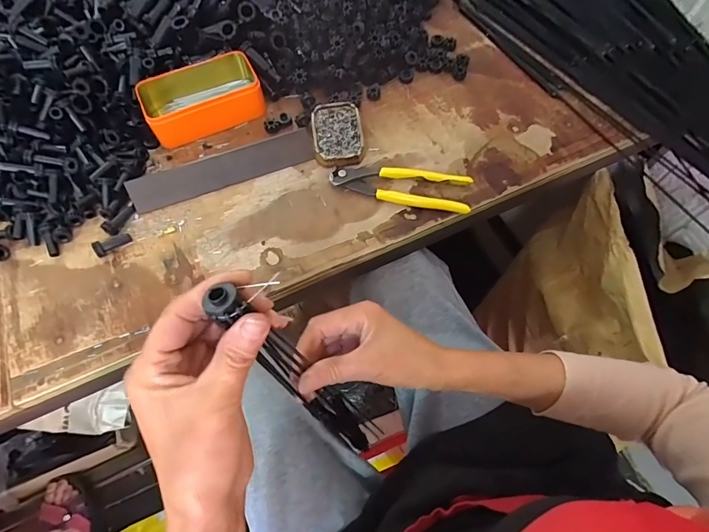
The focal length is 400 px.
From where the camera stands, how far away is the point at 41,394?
384 mm

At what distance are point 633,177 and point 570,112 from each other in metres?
0.168

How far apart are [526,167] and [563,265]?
8.97 inches

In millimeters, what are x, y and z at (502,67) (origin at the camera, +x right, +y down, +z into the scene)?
(201, -270, 541)

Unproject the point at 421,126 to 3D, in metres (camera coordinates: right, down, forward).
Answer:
(0.086, -0.179, 0.514)

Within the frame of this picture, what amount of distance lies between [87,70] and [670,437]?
2.321 ft

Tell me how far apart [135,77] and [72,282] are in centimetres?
26.0

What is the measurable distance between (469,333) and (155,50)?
0.535 m

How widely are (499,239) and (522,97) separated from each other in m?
0.628

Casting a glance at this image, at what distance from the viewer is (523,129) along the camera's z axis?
50.8 centimetres

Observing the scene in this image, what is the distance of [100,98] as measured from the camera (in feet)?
1.607

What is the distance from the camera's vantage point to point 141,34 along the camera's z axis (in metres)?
0.523

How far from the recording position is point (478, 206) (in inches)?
18.44

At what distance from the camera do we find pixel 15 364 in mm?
393

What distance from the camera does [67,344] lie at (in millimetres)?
402

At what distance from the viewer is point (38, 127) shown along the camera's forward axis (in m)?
0.464

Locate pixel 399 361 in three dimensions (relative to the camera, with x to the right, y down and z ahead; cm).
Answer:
(3.6, 7.6, 32.0)

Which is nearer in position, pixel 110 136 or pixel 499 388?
pixel 499 388

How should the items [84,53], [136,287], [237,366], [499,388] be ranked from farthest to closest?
[84,53] > [136,287] > [499,388] > [237,366]

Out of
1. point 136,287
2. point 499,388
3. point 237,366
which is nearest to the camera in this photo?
point 237,366

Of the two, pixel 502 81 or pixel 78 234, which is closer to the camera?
pixel 78 234

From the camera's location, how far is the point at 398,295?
0.485 metres

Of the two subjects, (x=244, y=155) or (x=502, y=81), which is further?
(x=502, y=81)
